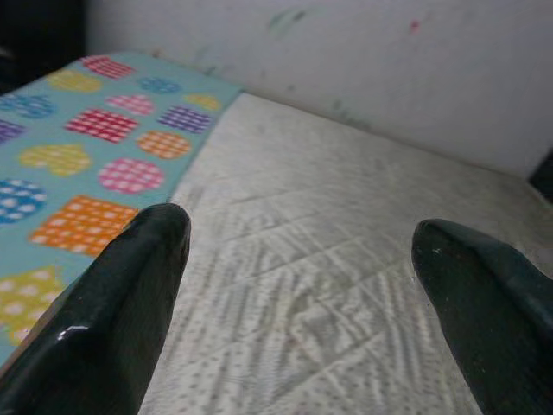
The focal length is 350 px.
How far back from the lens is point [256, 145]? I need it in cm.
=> It's roughly 98.5 centimetres from the lens.
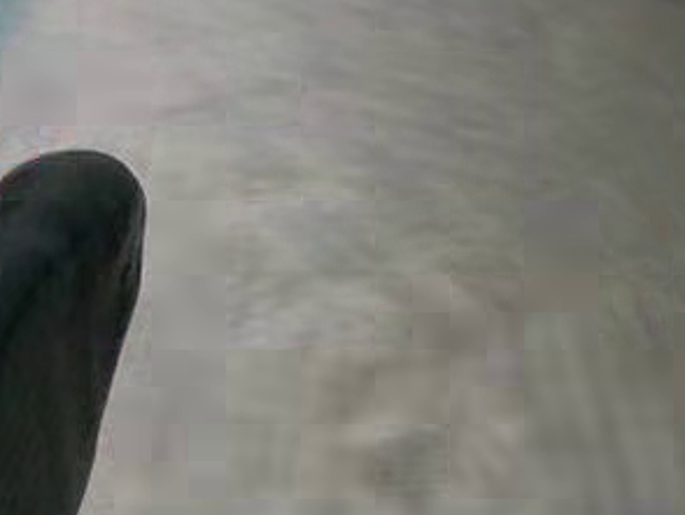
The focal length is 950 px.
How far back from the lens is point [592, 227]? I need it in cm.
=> It's roughly 85.1 centimetres from the lens.
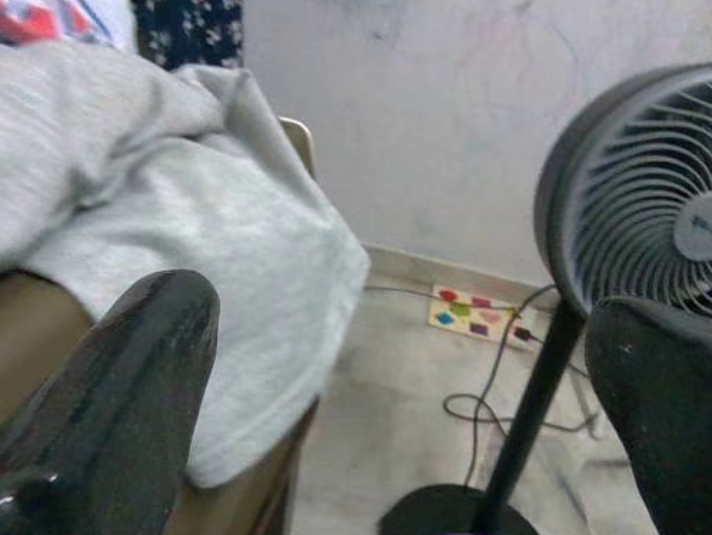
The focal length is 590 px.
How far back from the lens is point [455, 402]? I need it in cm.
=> It's roughly 122.7 centimetres from the lens.
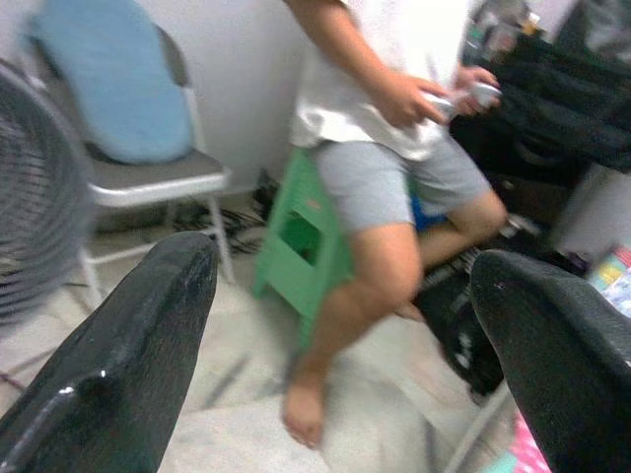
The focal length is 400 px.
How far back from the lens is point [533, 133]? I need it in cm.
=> It's roughly 106.5 centimetres from the lens.
